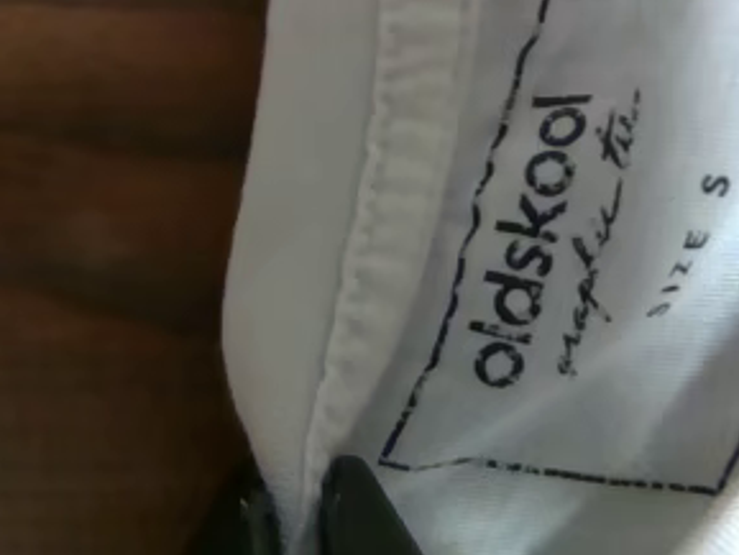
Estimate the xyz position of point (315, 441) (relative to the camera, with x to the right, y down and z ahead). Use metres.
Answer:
(-0.006, 0.018, 0.094)

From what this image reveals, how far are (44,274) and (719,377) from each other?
0.256 ft

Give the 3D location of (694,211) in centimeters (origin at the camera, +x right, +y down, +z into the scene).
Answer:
(3.5, -0.7, 9.4)

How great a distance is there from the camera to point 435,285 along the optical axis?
94 millimetres

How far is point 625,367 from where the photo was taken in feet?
0.319

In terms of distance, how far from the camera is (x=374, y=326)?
94 millimetres

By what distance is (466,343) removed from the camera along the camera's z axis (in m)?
0.095

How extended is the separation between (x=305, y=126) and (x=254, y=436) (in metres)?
0.035

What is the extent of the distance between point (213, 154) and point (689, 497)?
0.067m

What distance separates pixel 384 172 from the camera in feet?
0.301

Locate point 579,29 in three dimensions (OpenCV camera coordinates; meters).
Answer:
(0.023, -0.027, 0.091)

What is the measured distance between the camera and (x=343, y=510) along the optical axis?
0.269ft

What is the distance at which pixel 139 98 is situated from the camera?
0.300 ft

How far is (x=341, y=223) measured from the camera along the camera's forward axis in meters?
0.092

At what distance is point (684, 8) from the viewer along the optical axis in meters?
0.090

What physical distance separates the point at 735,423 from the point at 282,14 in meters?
0.069

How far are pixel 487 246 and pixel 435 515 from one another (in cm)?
3.2
